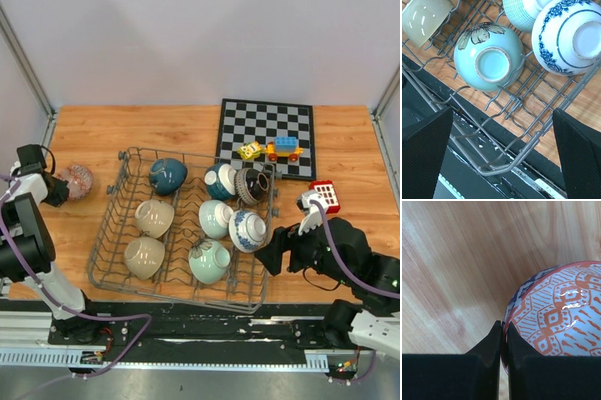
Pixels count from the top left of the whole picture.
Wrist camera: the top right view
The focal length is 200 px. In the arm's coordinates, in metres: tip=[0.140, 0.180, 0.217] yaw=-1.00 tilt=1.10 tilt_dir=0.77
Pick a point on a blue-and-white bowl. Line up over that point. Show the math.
Blue-and-white bowl: at (573, 33)
Where the gripper would land: (551, 119)
Offset right in the image ≈ 0.048 m
Offset up in the image ≈ 0.100 m
Image right, in the arm's axes = (cos(yaw), sin(yaw)) = (cos(-1.00), sin(-1.00)) = (0.540, -0.841)
Image up, in the arm's axes = (-sin(yaw), cos(yaw)) = (0.841, 0.540)
Move = offset right × image right + offset up × image up = 0.048 × (0.540, -0.841) + 0.100 × (0.841, 0.540) = (0.110, 0.014) m
New position = tip + move = (0.140, 0.180) + (0.110, 0.014) = (0.250, 0.194) m
Length of the move = √(0.110² + 0.014²) = 0.111 m
Lined up already (within 0.02 m)? 0.111 ≥ 0.02, so no
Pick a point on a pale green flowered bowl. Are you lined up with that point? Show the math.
Pale green flowered bowl: at (489, 62)
Where the gripper would land: (551, 119)
Offset right in the image ≈ -0.069 m
Offset up in the image ≈ 0.079 m
Image right, in the arm's axes = (cos(yaw), sin(yaw)) = (cos(-1.00), sin(-1.00)) = (0.540, -0.841)
Image up, in the arm's axes = (-sin(yaw), cos(yaw)) = (0.841, 0.540)
Move = offset right × image right + offset up × image up = -0.069 × (0.540, -0.841) + 0.079 × (0.841, 0.540) = (0.029, 0.101) m
New position = tip + move = (0.140, 0.180) + (0.029, 0.101) = (0.169, 0.281) m
Length of the move = √(0.029² + 0.101²) = 0.105 m
Lined up (within 0.02 m)? 0.105 ≥ 0.02, so no
